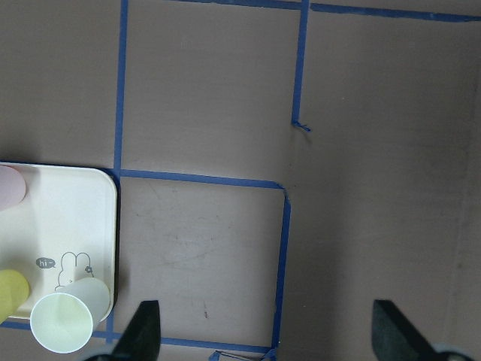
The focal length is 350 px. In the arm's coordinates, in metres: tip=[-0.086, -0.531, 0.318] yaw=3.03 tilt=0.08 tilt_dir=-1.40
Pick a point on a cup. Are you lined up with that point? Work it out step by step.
Cup: pixel (65, 316)
Where the gripper would land: (258, 214)
Gap right in the image ≈ -0.269 m
Gap up in the image ≈ -0.134 m
Image right, in the arm's axes = (cos(yaw), sin(yaw)) = (cos(3.03), sin(3.03)) = (-0.994, 0.111)
Image up, in the arm's axes = (-sin(yaw), cos(yaw)) = (-0.111, -0.994)
Move = gap right · image right + gap up · image up = -0.269 · (-0.994, 0.111) + (-0.134) · (-0.111, -0.994) = (0.282, 0.103) m
New position = tip + move = (-0.086, -0.531) + (0.282, 0.103) = (0.196, -0.428) m
Distance to move = √(0.282² + 0.103²) = 0.300 m
Lined up (within 0.02 m)? 0.300 ≥ 0.02, so no
